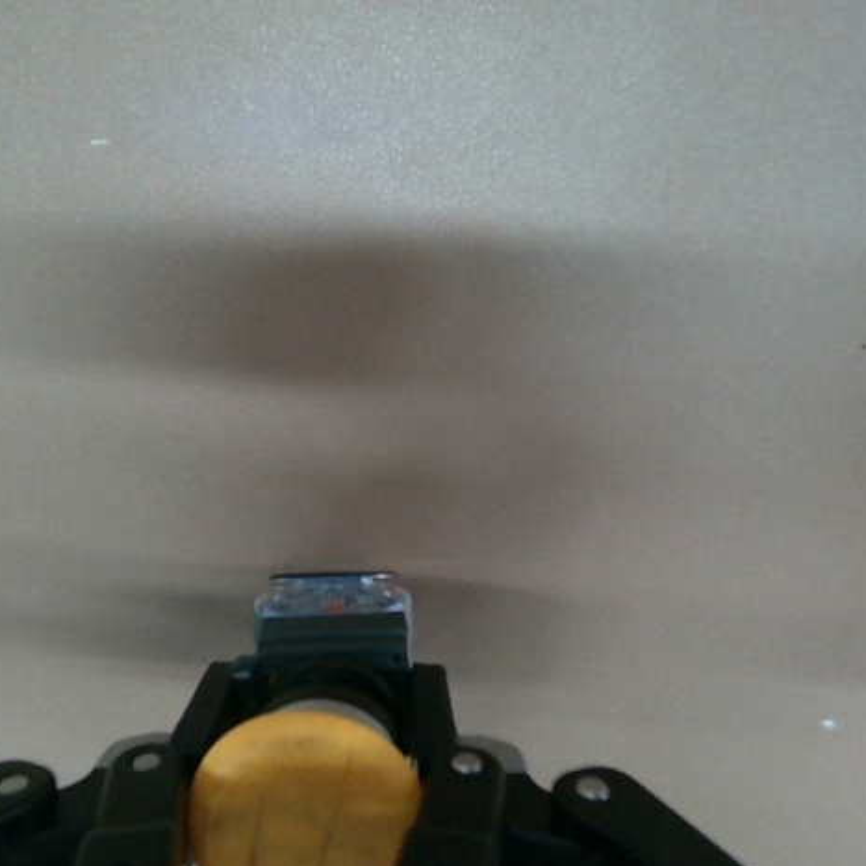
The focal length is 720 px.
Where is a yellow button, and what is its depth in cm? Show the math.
Position in the image: (305, 798)
Edge pixels: (190, 800), (420, 800)
Size in the image = 420 − 190 = 230 px
Real size ≈ 3.6 cm
Distance = focal length × real size ÷ size in the image = 720 × 3.6 ÷ 230 = 11.3 cm
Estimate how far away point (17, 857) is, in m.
0.102
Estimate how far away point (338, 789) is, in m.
0.108
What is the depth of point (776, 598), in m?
0.184
